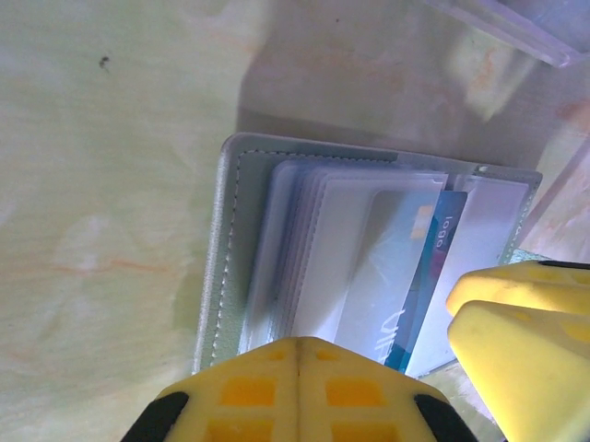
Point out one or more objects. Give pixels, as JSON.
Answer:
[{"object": "clear sleeves", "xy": [304, 249]}]

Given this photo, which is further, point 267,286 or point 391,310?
point 391,310

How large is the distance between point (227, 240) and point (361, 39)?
0.194 feet

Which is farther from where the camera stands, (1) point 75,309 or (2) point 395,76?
(2) point 395,76

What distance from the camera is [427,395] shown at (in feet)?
0.208

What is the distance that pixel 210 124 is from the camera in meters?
0.075

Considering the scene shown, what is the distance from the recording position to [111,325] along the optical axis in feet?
0.257

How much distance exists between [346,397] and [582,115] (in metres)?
0.204

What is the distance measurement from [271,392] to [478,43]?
0.393ft

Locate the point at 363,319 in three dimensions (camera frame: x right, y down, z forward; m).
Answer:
(0.021, 0.030, 0.111)

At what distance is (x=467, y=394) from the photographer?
0.252 meters

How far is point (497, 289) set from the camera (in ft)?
0.394

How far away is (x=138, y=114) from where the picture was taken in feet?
0.218

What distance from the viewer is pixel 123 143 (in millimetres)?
67

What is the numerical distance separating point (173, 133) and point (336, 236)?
0.145ft

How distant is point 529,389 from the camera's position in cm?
8.7

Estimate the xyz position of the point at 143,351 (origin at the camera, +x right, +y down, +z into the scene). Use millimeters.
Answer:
(-36, 31, 85)
